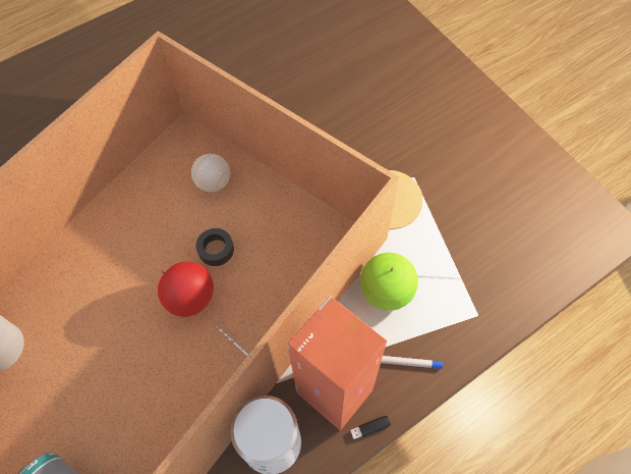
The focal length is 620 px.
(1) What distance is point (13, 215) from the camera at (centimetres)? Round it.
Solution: 82 cm
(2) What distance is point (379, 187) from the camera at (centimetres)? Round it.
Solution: 79 cm
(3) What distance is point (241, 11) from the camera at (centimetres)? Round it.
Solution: 111 cm
